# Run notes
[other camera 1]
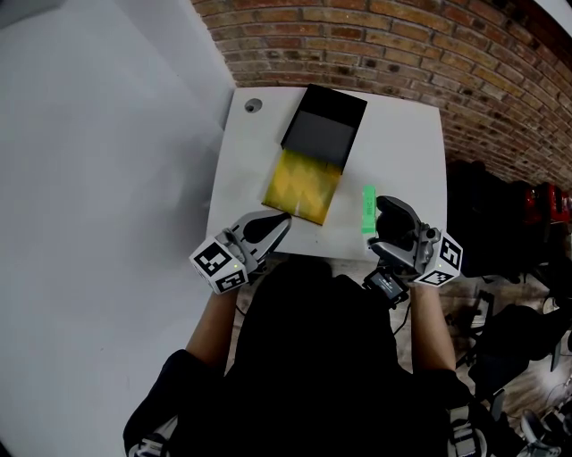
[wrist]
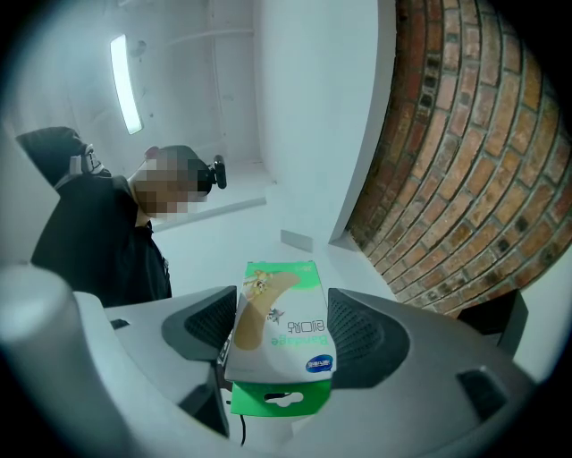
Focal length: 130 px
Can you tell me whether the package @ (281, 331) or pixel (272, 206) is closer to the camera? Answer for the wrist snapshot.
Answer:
The package @ (281, 331) is closest.
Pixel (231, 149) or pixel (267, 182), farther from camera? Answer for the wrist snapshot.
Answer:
Looks like pixel (231, 149).
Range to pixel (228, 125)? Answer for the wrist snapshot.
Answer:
About 147.8 cm.
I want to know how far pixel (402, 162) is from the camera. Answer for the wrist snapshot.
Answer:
Somewhere near 37.1 cm.
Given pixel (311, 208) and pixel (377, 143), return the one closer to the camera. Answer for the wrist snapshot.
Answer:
Pixel (377, 143) is closer.
